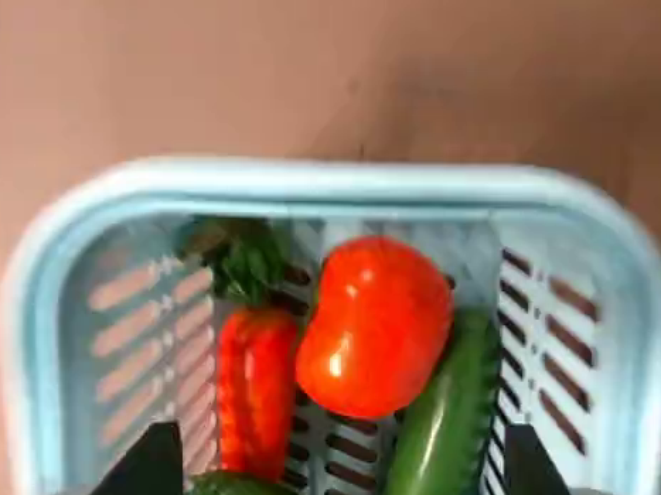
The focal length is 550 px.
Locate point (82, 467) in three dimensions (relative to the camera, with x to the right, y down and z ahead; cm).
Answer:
(-8.2, 7.3, 19.0)

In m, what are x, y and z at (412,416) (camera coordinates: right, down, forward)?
(0.044, 0.090, 0.289)

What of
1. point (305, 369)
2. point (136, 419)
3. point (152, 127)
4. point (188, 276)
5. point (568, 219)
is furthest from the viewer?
point (152, 127)

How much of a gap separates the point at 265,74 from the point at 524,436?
23.4cm

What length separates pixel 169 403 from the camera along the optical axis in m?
0.255

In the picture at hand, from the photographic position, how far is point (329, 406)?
0.250 meters

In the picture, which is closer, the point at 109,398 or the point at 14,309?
the point at 14,309

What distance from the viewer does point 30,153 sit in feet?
1.026

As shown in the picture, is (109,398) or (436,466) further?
(436,466)

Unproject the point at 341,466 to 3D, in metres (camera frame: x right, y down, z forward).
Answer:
(0.007, 0.134, 0.337)

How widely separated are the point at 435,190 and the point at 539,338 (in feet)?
0.383

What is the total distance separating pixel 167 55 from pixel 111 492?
244 millimetres

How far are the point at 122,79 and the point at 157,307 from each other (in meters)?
0.138

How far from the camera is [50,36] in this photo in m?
0.300

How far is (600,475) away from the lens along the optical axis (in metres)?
0.181

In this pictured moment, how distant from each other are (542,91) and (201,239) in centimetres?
19.5

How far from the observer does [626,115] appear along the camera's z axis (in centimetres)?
28.7

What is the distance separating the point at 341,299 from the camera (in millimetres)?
236

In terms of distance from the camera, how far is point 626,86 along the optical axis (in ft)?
0.934

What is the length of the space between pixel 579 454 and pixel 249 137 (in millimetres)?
220

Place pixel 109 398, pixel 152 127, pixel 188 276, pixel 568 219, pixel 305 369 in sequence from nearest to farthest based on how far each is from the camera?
pixel 568 219
pixel 109 398
pixel 305 369
pixel 188 276
pixel 152 127

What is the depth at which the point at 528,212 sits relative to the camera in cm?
15.3
